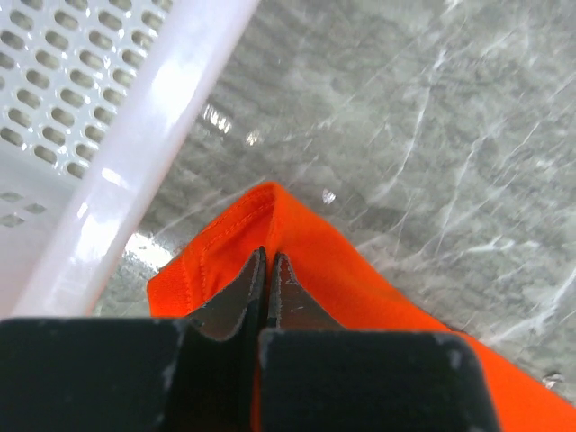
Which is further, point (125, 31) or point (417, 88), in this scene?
point (417, 88)

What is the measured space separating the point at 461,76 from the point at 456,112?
18mm

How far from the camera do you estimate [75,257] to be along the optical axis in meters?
0.071

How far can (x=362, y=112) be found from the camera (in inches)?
6.91

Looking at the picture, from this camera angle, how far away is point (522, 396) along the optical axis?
0.199 m

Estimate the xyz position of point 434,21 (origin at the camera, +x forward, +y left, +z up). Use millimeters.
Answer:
(172, -73, 97)

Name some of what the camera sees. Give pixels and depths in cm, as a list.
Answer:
- orange t-shirt [306, 244]: 16.9 cm

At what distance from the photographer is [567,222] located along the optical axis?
7.67 inches

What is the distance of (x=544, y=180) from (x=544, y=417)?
0.136m

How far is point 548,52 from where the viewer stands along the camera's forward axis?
18.0 centimetres

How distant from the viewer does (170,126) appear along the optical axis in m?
0.069

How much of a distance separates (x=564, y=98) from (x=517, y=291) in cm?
10.7

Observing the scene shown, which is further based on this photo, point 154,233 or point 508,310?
point 508,310

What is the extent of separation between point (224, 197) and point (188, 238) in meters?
0.028

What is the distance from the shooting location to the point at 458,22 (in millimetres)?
173

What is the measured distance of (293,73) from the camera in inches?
6.68

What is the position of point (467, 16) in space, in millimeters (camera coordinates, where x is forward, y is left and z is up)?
(173, -90, 100)

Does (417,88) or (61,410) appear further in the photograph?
(417,88)
